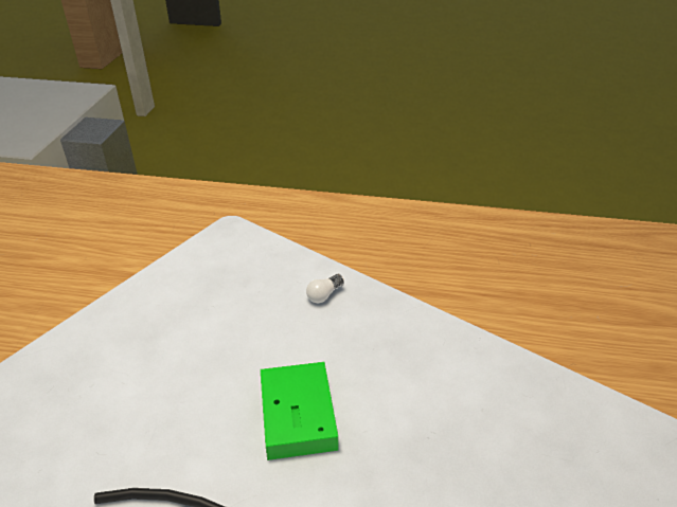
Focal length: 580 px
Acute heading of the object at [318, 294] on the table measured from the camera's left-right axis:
39°
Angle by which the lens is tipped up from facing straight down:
51°
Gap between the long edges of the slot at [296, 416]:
0.2 in
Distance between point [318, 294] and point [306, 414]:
4.7 in
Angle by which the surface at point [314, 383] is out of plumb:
90°
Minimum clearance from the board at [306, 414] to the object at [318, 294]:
2.9 in
